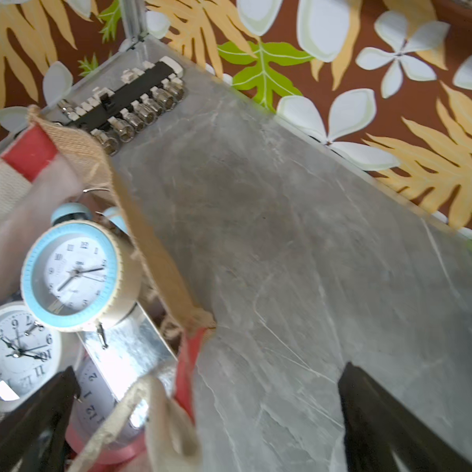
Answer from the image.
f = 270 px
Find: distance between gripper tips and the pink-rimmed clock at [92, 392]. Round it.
approximately 21 cm
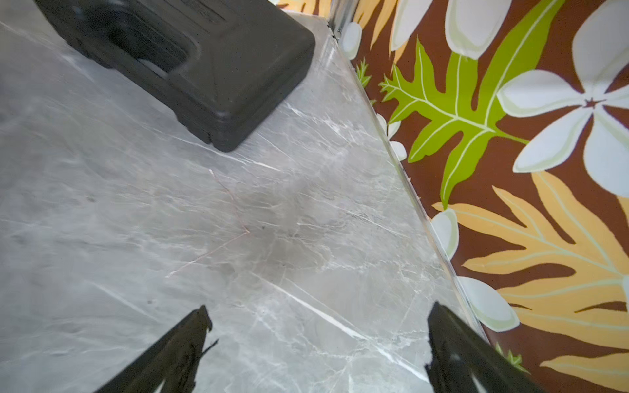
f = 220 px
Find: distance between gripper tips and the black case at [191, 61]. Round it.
approximately 24 cm
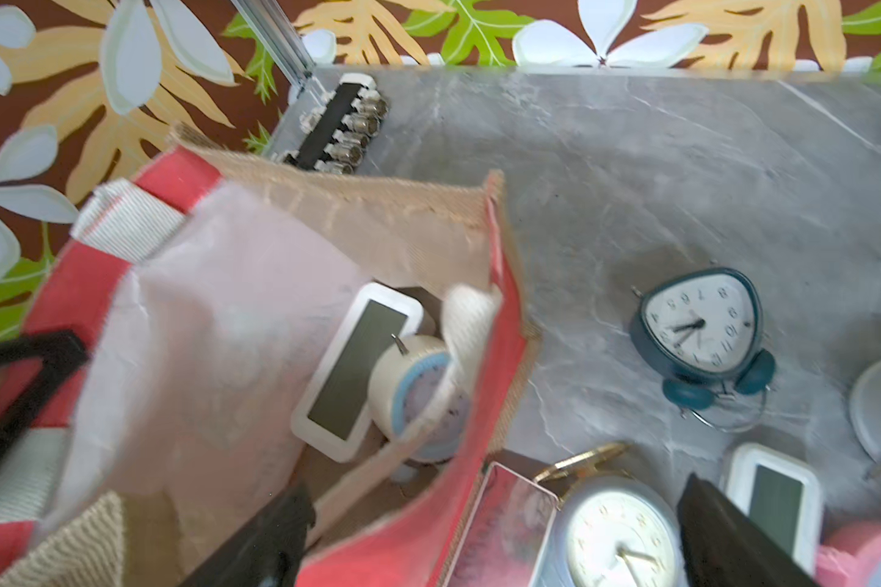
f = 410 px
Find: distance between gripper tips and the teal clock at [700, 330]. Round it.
approximately 27 cm
